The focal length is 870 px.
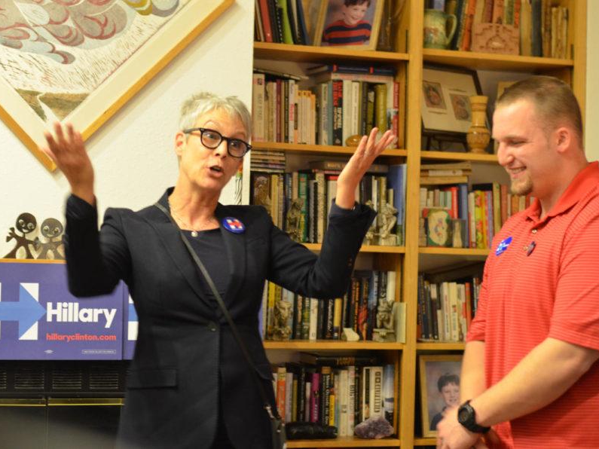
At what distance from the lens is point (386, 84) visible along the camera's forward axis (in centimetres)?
405

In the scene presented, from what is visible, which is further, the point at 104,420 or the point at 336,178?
the point at 336,178

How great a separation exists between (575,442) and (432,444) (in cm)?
224

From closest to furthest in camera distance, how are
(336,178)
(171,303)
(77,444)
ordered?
(171,303) < (77,444) < (336,178)

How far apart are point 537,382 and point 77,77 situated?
2.09m

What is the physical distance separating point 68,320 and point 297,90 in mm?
1555

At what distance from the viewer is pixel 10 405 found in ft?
9.67

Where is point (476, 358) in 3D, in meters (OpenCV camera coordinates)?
(0.42, 0.32, 2.05)

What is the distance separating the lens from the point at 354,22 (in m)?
4.00

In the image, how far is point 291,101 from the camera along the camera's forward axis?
3.93 metres

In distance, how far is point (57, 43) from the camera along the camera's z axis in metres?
3.13

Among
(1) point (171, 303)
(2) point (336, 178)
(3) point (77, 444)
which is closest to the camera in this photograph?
(1) point (171, 303)

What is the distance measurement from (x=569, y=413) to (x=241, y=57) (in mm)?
1981

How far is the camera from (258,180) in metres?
3.85

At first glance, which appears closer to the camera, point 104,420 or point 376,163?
point 104,420

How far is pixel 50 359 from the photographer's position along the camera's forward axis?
9.69 feet

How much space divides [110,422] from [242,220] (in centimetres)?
132

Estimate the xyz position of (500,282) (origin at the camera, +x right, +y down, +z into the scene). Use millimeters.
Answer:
(447, 130, 1943)

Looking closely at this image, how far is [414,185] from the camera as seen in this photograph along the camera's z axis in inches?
155

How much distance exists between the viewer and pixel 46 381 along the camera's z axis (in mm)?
2977

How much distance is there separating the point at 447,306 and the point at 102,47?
76.8 inches

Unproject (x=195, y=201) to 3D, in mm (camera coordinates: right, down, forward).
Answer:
(-234, -52, 1960)
